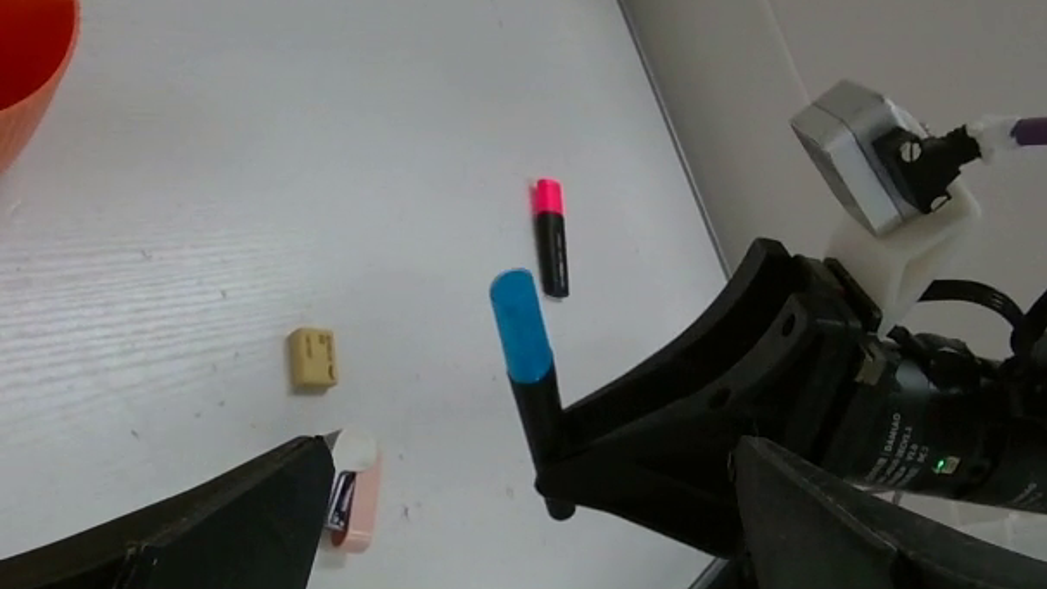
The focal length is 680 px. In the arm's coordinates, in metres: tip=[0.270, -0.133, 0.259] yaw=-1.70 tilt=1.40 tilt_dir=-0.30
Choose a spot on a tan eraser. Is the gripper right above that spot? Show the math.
Tan eraser: pixel (313, 358)
Where the gripper would land: (165, 577)
Gap right in the picture ≈ 0.046 m
Gap up in the picture ≈ 0.125 m
Picture right, in the arm's axes = (cos(yaw), sin(yaw)) = (cos(-1.70), sin(-1.70)) = (-0.129, -0.992)
Picture up, in the arm's axes = (-sin(yaw), cos(yaw)) = (0.992, -0.129)
Move = gap right × picture right + gap up × picture up = 0.046 × (-0.129, -0.992) + 0.125 × (0.992, -0.129) = (0.118, -0.062) m
New position = tip + move = (0.270, -0.133) + (0.118, -0.062) = (0.388, -0.195) m
Length of the move = √(0.118² + (-0.062)²) = 0.133 m
Lined up (within 0.02 m)? 0.133 ≥ 0.02, so no
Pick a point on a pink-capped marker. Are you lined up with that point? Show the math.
Pink-capped marker: pixel (550, 237)
Where the gripper would land: (165, 577)
Gap right in the picture ≈ 0.229 m
Gap up in the picture ≈ 0.303 m
Picture right, in the arm's axes = (cos(yaw), sin(yaw)) = (cos(-1.70), sin(-1.70)) = (-0.129, -0.992)
Picture up, in the arm's axes = (-sin(yaw), cos(yaw)) = (0.992, -0.129)
Move = gap right × picture right + gap up × picture up = 0.229 × (-0.129, -0.992) + 0.303 × (0.992, -0.129) = (0.271, -0.266) m
New position = tip + move = (0.270, -0.133) + (0.271, -0.266) = (0.541, -0.399) m
Length of the move = √(0.271² + (-0.266)²) = 0.380 m
Lined up (within 0.02 m)? 0.380 ≥ 0.02, so no
